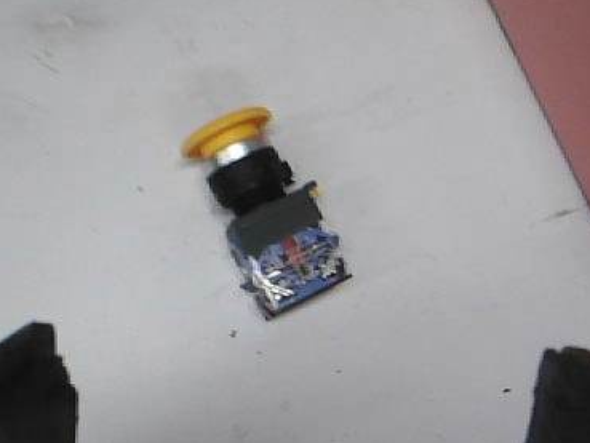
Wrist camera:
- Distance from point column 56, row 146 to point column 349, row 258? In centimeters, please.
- approx. 12.4 centimetres
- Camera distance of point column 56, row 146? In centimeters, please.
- approx. 31.1 centimetres
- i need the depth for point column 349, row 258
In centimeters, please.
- approx. 31.6 centimetres
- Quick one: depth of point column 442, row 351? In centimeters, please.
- approx. 31.1 centimetres
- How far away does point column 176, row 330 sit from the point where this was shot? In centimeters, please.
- approx. 29.9 centimetres
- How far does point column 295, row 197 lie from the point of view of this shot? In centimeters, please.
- approx. 29.0 centimetres
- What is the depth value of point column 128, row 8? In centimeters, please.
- approx. 33.1 centimetres
